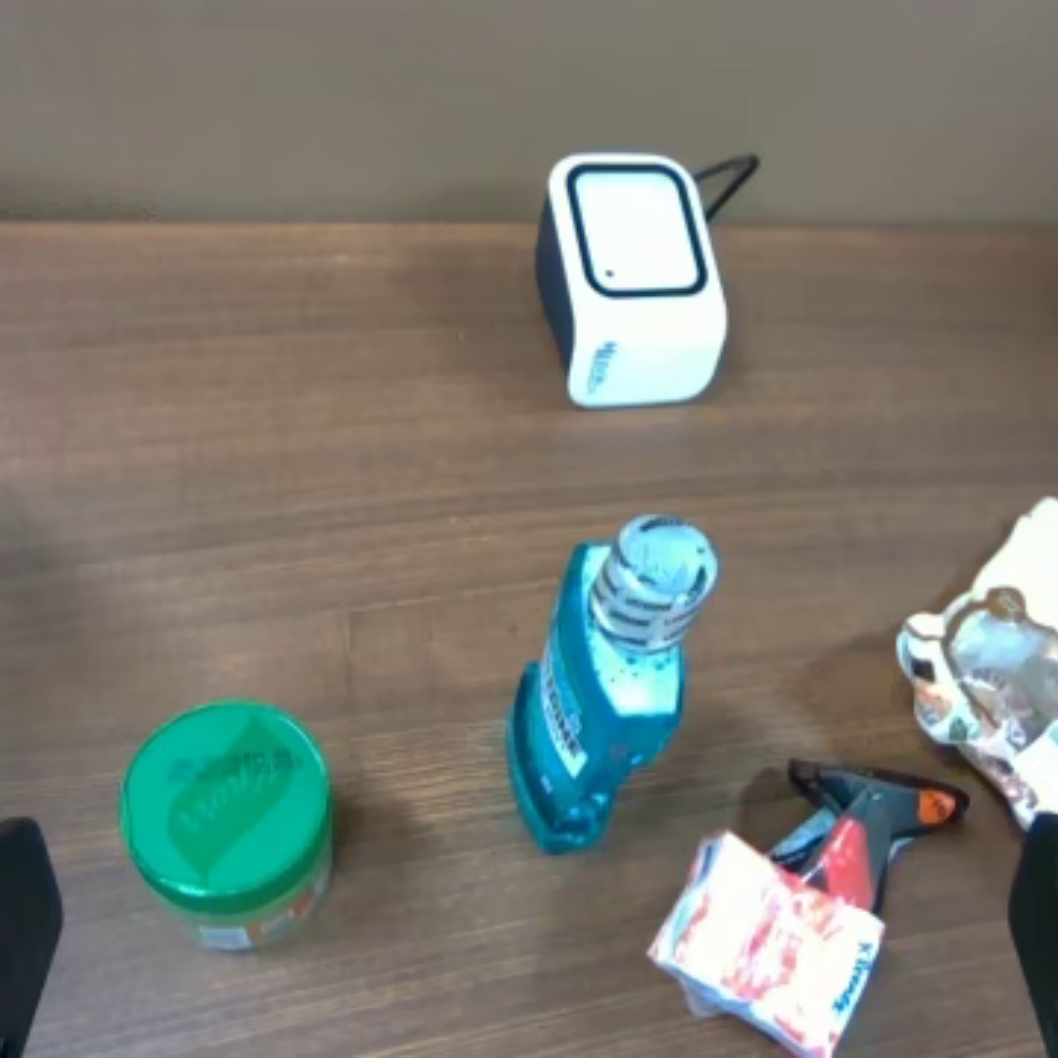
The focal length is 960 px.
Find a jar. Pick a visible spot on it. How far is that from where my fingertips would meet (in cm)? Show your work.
Where the fingertips would meet: at (531, 868), depth: about 9.5 cm
Jar: at (227, 777), depth: about 31.1 cm
Ahead = object depth - fingertip depth = 31.1 - 9.5 = 21.6 cm
Right of the fingertips: about -10.1 cm
Down from the fingertips: about 4.7 cm
Straight-line distance = sqrt(ahead^2 + right^2 + down^2) = sqrt(21.6^2 + (-10.1)^2 + 4.7^2) = 24.3 cm
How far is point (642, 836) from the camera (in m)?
0.410
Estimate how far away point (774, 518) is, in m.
0.523
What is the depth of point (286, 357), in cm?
53.2
